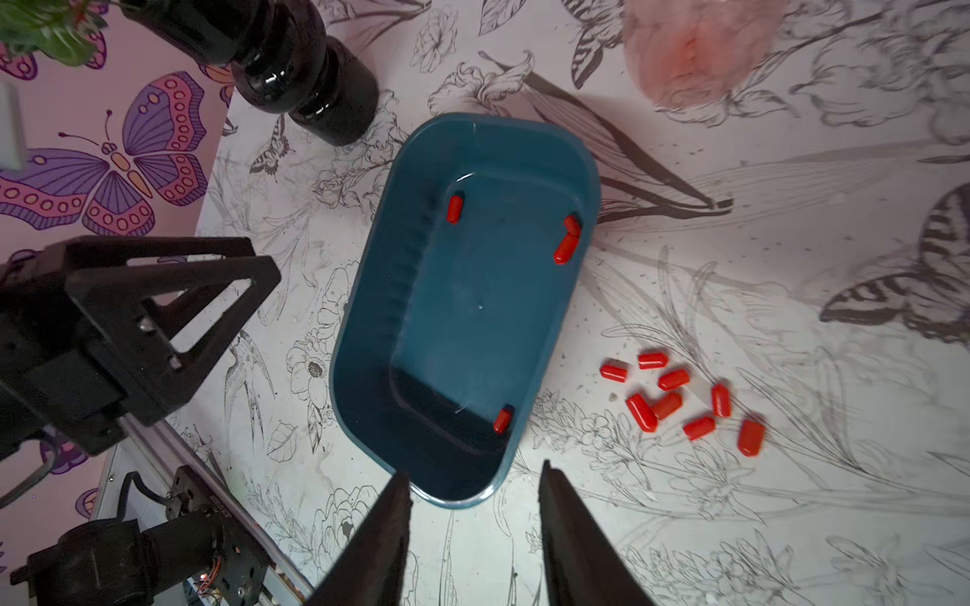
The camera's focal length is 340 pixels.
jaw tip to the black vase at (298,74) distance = 36 centimeters.
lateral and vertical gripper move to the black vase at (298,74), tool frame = Left: 16 centimeters; up: 12 centimeters.
